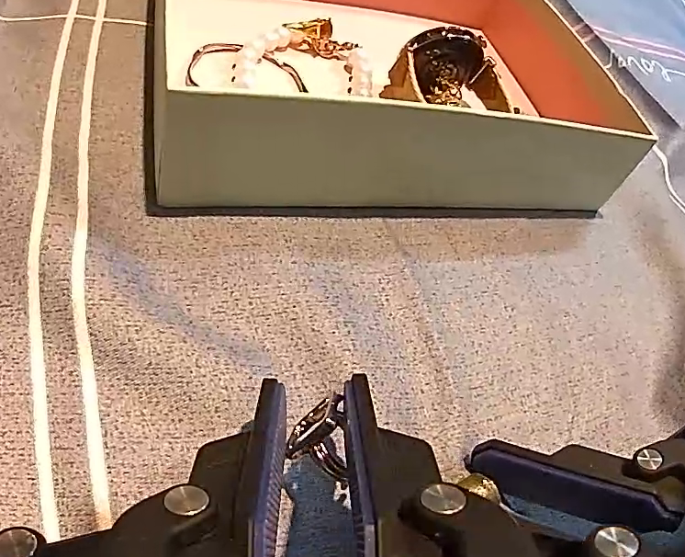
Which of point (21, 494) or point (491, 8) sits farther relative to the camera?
point (491, 8)

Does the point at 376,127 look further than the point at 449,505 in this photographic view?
Yes

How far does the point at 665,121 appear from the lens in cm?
30.9

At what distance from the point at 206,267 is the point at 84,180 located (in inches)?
1.95

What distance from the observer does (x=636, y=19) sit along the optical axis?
0.413 metres

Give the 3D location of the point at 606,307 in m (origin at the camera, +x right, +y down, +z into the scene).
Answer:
(0.103, 0.012, 0.204)

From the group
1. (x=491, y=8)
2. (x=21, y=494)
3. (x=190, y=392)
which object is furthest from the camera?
(x=491, y=8)

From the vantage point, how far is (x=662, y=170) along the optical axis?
0.930ft

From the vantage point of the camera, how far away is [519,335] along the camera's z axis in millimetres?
183

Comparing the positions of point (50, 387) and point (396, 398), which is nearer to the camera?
point (50, 387)

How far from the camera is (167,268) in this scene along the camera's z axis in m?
0.158

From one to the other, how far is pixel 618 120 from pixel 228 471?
0.736 ft

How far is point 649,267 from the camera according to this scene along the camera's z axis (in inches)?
8.84

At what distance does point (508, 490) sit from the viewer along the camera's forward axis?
0.143m

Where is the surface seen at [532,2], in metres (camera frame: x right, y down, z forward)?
(0.105, -0.148, 0.269)

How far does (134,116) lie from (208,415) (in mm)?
116

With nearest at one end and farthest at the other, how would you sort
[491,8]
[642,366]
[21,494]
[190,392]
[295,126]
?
[21,494] → [190,392] → [295,126] → [642,366] → [491,8]

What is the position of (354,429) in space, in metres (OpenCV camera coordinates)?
(0.002, 0.028, 0.101)

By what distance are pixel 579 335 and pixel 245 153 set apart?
5.18 inches

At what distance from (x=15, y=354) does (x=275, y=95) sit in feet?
0.321

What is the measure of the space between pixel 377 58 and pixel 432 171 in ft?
0.335

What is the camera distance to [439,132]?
0.572 ft

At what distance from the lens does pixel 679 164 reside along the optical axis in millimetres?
291
